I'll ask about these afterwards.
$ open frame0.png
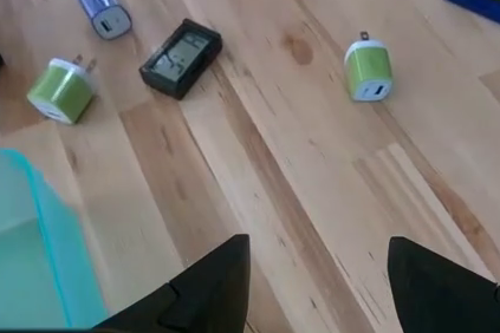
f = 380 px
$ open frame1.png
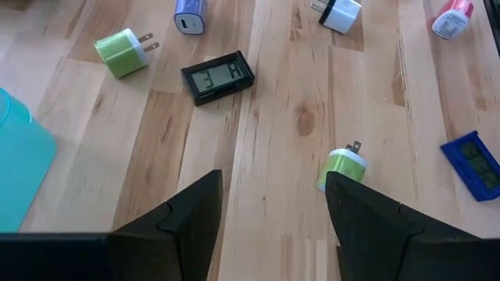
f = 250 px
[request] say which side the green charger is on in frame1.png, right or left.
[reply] left
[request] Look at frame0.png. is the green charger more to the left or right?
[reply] right
